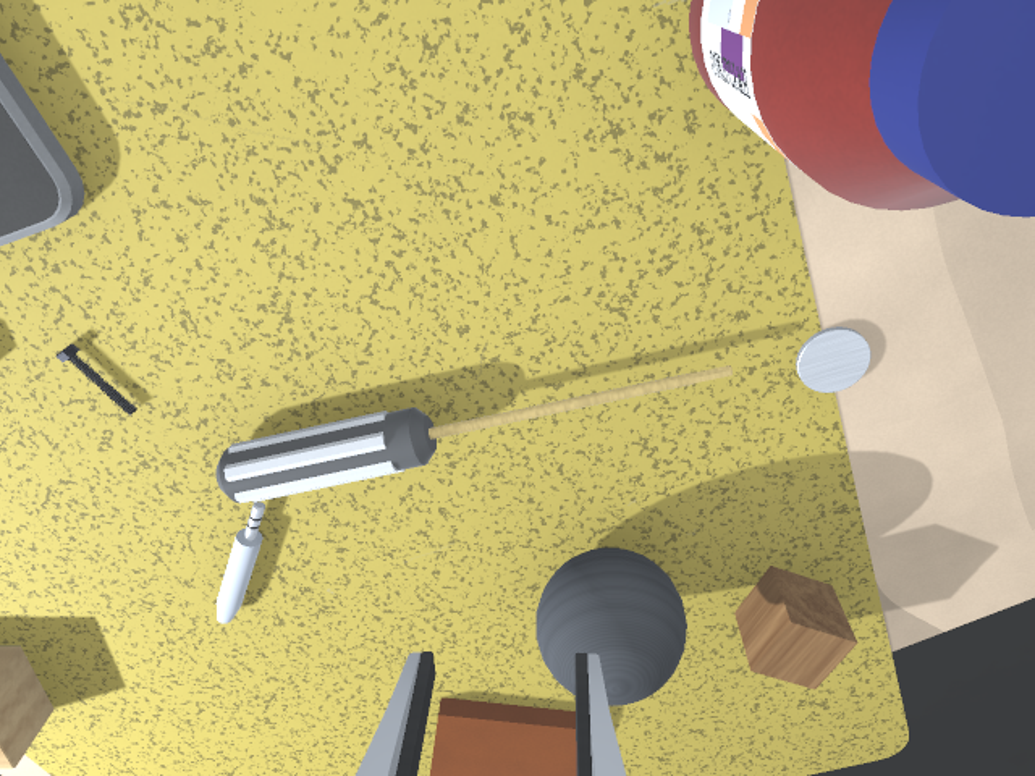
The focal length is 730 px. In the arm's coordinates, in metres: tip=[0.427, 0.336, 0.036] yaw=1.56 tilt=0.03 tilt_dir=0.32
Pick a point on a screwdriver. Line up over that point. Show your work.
Screwdriver: pixel (380, 443)
Going straight down, the gripper lands at: (520, 437)
Gap right in the picture ≈ -0.035 m
Gap up in the picture ≈ 0.009 m
Picture right, in the arm's axes = (cos(yaw), sin(yaw)) = (cos(1.56), sin(1.56)) = (0.011, 1.000)
Picture up, in the arm's axes = (-sin(yaw), cos(yaw)) = (-1.000, 0.011)
Move = gap right * picture right + gap up * picture up = -0.035 * (0.011, 1.000) + 0.009 * (-1.000, 0.011) = (-0.009, -0.035) m
Target = tip + move = (0.427, 0.336) + (-0.009, -0.035) = (0.418, 0.301) m
Distance to move = sqrt((-0.009)^2 + (-0.035)^2) = 0.036 m
Lined up already (within 0.02 m)? 0.036 >= 0.02, so no
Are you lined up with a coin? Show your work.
Coin: pixel (833, 359)
Going straight down, the gripper lands at: (520, 437)
Gap right in the picture ≈ 0.084 m
Gap up in the picture ≈ 0.026 m
Picture right, in the arm's axes = (cos(yaw), sin(yaw)) = (cos(1.56), sin(1.56)) = (0.011, 1.000)
Picture up, in the arm's axes = (-sin(yaw), cos(yaw)) = (-1.000, 0.011)
Move = gap right * picture right + gap up * picture up = 0.084 * (0.011, 1.000) + 0.026 * (-1.000, 0.011) = (-0.025, 0.084) m
Target = tip + move = (0.427, 0.336) + (-0.025, 0.084) = (0.402, 0.420) m
Distance to move = sqrt((-0.025)^2 + 0.084^2) = 0.088 m
Lined up (within 0.02 m)? 0.088 >= 0.02, so no
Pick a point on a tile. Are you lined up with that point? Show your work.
Tile: pixel (503, 741)
Going straight down, the gripper lands at: (520, 437)
Gap right in the picture ≈ -0.009 m
Gap up in the picture ≈ -0.130 m
Picture right, in the arm's axes = (cos(yaw), sin(yaw)) = (cos(1.56), sin(1.56)) = (0.011, 1.000)
Picture up, in the arm's axes = (-sin(yaw), cos(yaw)) = (-1.000, 0.011)
Move = gap right * picture right + gap up * picture up = -0.009 * (0.011, 1.000) + (-0.130) * (-1.000, 0.011) = (0.130, -0.010) m
Target = tip + move = (0.427, 0.336) + (0.130, -0.010) = (0.557, 0.326) m
Distance to move = sqrt(0.130^2 + (-0.010)^2) = 0.130 m
Lined up (within 0.02 m)? 0.130 >= 0.02, so no
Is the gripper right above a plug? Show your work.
Plug: pixel (240, 566)
Going straight down, the gripper lands at: (520, 437)
Gap right in the picture ≈ -0.086 m
Gap up in the picture ≈ -0.043 m
Picture right, in the arm's axes = (cos(yaw), sin(yaw)) = (cos(1.56), sin(1.56)) = (0.011, 1.000)
Picture up, in the arm's axes = (-sin(yaw), cos(yaw)) = (-1.000, 0.011)
Move = gap right * picture right + gap up * picture up = -0.086 * (0.011, 1.000) + (-0.043) * (-1.000, 0.011) = (0.042, -0.086) m
Target = tip + move = (0.427, 0.336) + (0.042, -0.086) = (0.469, 0.250) m
Distance to move = sqrt(0.042^2 + (-0.086)^2) = 0.096 m
Lined up (within 0.02 m)? 0.096 >= 0.02, so no
